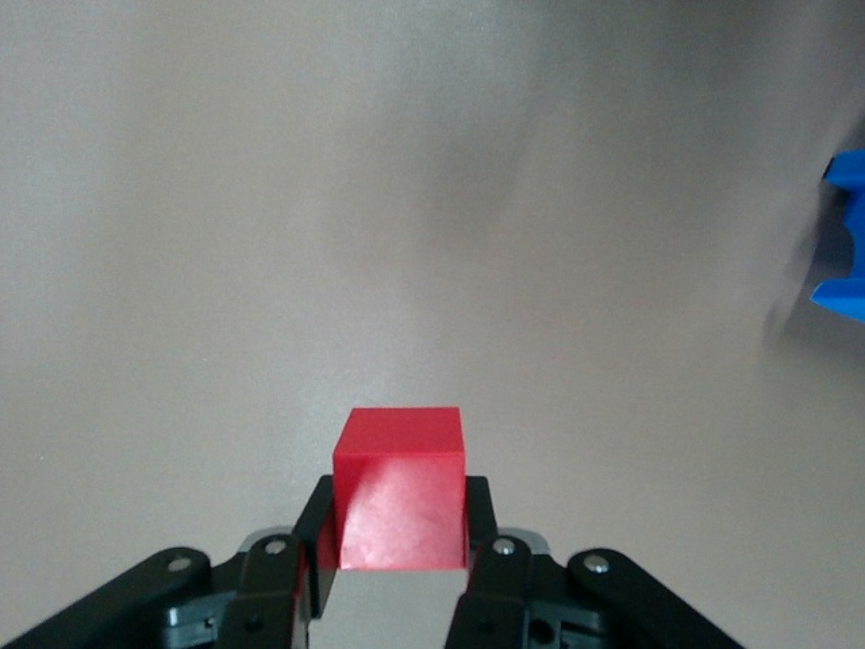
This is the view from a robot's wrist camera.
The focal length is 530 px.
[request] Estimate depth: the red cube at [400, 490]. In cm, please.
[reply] Roughly 13.7 centimeters.
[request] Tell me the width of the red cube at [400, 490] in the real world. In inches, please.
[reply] Something like 1.4 inches.
